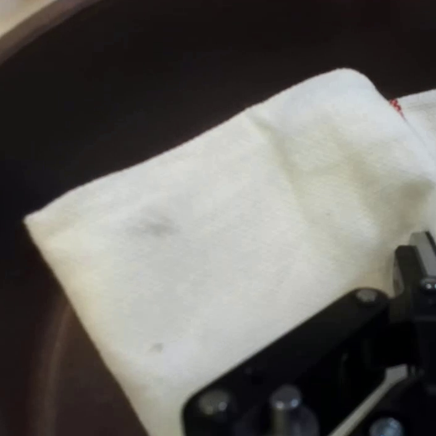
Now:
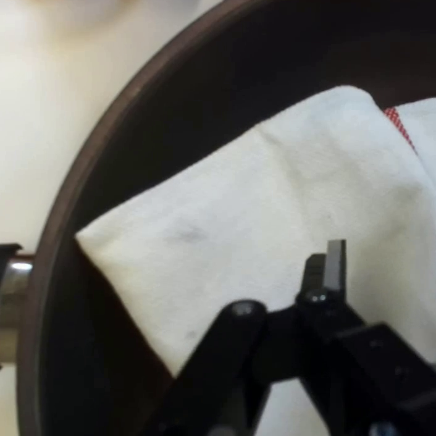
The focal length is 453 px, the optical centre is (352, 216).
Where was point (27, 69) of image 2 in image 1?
out of view
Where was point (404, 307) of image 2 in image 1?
hidden
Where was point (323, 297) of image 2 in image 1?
on the gripper
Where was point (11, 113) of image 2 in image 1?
out of view
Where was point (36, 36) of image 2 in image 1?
out of view
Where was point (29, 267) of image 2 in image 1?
out of view
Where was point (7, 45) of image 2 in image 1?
out of view
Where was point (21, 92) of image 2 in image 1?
out of view
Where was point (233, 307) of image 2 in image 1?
on the gripper
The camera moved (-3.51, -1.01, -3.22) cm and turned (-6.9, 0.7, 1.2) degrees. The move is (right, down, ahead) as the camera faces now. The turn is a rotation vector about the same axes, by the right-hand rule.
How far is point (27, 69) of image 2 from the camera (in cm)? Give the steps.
Match in image 1: out of view, so can't triangulate
Estimated depth ≈ 20.4 cm
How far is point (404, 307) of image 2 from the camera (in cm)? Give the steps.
Match in image 1: hidden, so can't triangulate
Estimated depth ≈ 17.7 cm
